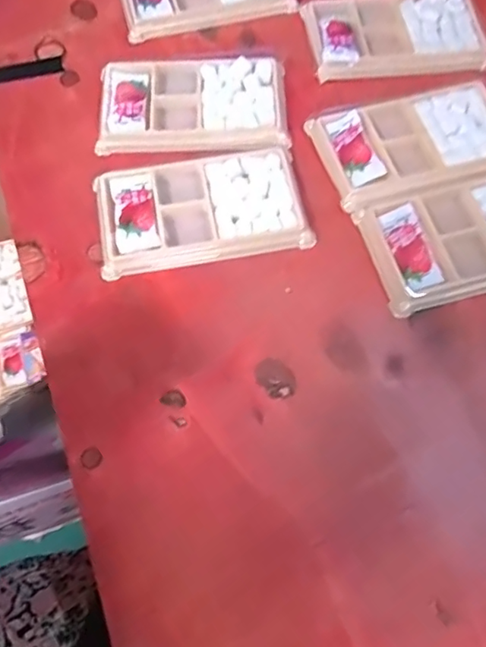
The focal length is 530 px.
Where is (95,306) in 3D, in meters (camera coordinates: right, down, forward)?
(-0.093, -0.011, 0.337)

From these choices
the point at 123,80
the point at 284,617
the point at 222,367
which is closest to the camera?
the point at 284,617

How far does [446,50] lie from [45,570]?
1.660 feet

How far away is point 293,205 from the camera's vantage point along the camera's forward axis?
35.1 cm

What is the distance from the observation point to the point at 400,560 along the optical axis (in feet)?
0.91

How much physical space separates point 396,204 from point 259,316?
120 mm

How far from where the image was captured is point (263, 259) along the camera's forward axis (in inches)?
13.84

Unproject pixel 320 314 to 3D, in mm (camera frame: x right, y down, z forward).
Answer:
(48, -6, 335)

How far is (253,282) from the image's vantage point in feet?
1.13

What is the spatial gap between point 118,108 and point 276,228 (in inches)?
5.97

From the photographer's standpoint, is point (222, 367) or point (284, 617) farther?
point (222, 367)

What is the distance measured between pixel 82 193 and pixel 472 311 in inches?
10.60

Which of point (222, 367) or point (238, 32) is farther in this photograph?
point (238, 32)

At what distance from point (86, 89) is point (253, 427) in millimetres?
288

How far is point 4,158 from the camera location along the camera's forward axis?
0.39 metres

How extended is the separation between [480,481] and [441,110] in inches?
10.21

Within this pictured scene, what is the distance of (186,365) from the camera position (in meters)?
0.32

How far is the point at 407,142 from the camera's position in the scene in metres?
0.38

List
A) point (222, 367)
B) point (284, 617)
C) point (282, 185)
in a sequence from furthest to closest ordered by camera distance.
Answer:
1. point (282, 185)
2. point (222, 367)
3. point (284, 617)

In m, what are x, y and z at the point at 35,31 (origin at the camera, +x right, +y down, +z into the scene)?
(-0.169, -0.237, 0.436)

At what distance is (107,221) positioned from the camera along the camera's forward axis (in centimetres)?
35.6

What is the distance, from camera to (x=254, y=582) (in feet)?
0.89

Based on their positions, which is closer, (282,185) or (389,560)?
(389,560)
